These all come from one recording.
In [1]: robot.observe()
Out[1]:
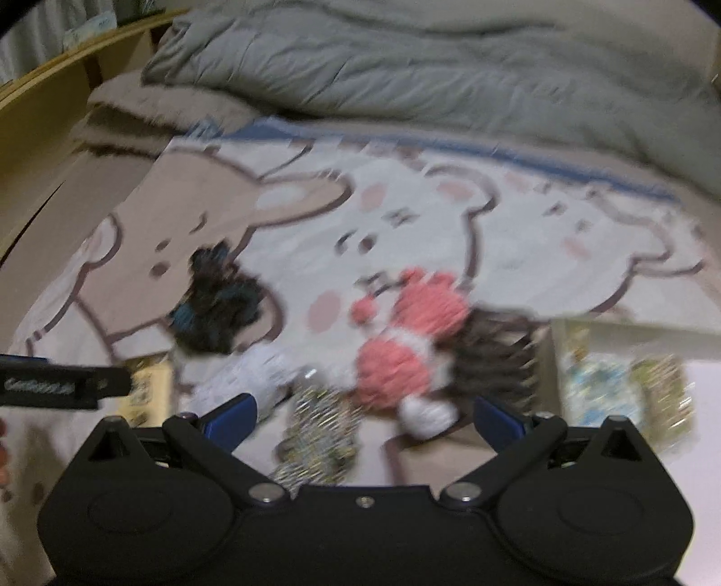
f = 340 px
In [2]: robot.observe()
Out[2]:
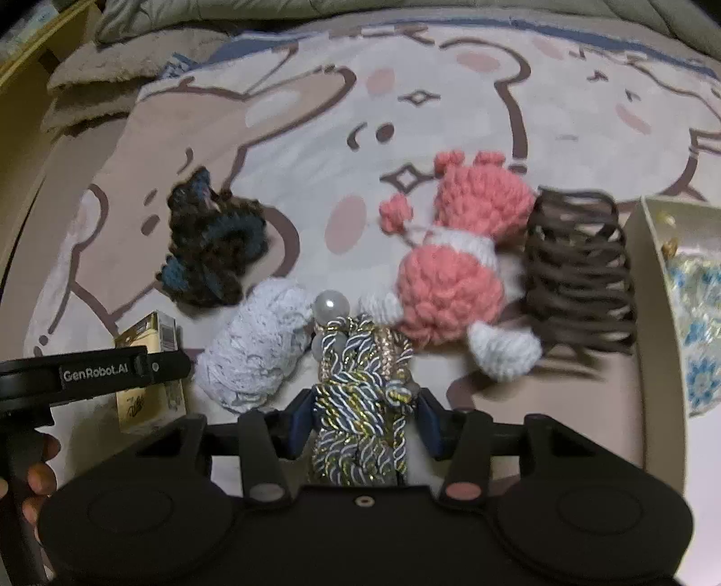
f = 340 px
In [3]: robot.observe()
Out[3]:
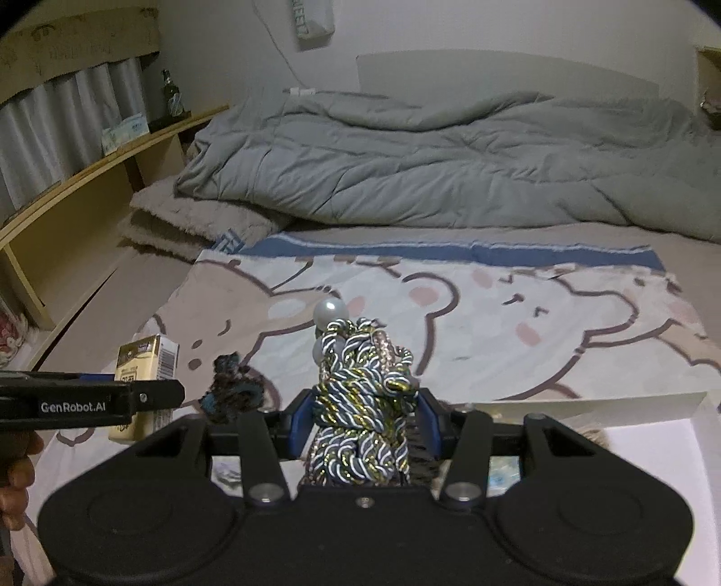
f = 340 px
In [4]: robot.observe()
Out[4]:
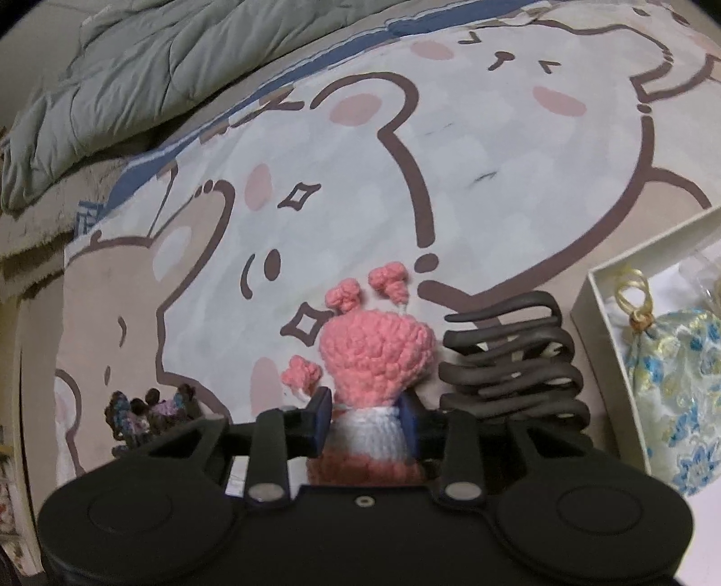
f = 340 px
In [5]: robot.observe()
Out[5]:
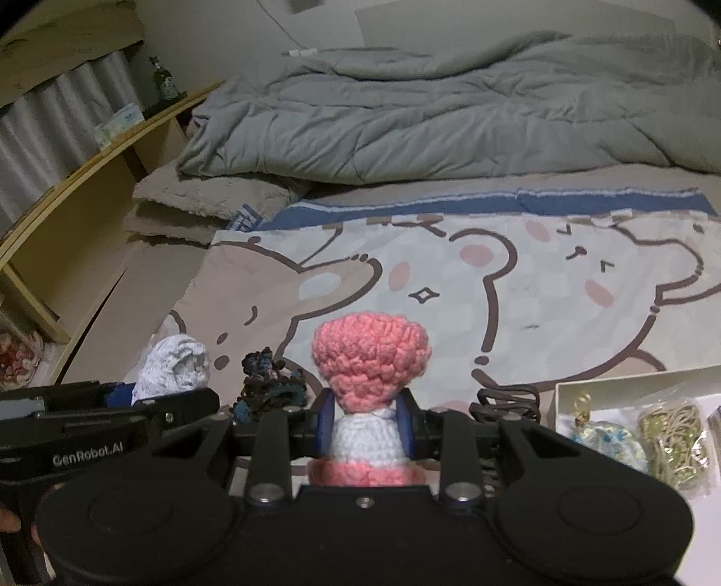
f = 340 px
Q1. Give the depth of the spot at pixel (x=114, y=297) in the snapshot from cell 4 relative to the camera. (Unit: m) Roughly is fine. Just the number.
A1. 0.32

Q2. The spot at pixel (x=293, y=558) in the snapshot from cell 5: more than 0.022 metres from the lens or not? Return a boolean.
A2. true

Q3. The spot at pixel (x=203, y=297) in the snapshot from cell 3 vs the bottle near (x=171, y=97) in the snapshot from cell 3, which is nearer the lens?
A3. spot at pixel (x=203, y=297) in the snapshot from cell 3

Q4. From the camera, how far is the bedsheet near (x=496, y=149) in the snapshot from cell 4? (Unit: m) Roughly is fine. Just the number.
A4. 0.20

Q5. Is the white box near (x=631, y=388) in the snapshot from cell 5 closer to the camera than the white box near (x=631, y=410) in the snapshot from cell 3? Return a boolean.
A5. true

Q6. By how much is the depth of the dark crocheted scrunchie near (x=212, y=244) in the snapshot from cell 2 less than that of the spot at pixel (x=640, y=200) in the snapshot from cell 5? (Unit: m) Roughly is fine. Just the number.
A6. 0.22

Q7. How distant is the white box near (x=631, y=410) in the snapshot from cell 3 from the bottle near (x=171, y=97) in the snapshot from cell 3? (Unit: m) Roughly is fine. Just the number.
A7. 1.62

